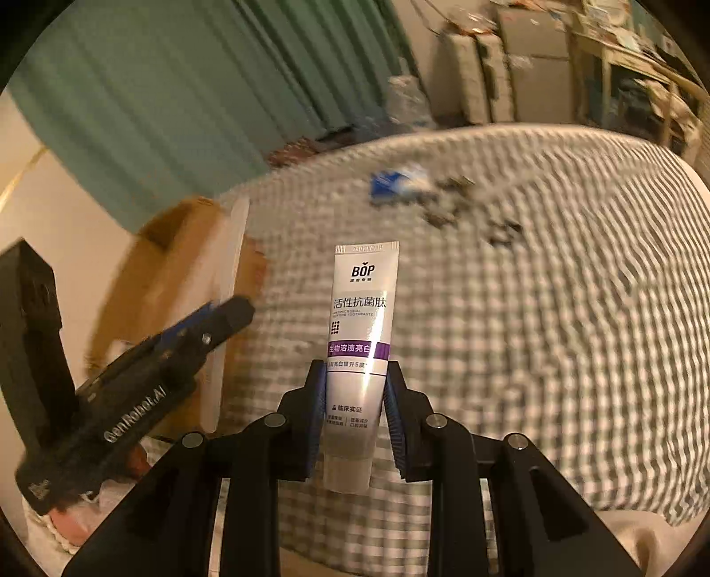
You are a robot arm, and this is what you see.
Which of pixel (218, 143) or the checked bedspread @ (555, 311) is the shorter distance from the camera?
The checked bedspread @ (555, 311)
